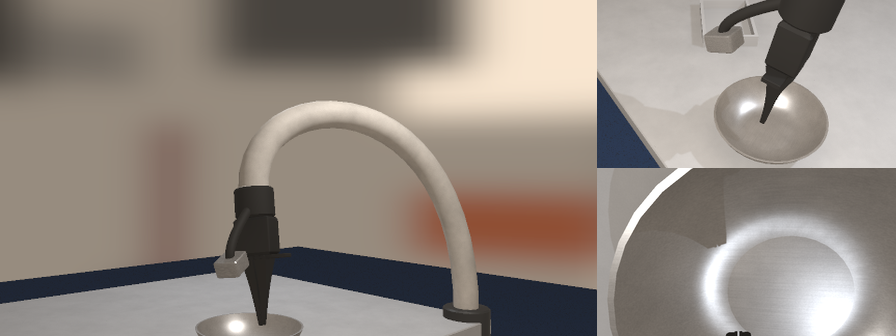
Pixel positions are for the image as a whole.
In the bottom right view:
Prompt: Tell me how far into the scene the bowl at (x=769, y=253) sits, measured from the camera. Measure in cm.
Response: Approx. 14 centimeters

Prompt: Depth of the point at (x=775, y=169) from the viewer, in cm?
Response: Approx. 11 centimeters

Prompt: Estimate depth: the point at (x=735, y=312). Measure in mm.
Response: Approx. 155 millimeters

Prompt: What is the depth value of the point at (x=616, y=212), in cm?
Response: Approx. 15 centimeters

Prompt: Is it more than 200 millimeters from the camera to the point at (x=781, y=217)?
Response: Nope

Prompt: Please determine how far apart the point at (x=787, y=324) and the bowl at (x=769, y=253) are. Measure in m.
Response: Approx. 0.05 meters

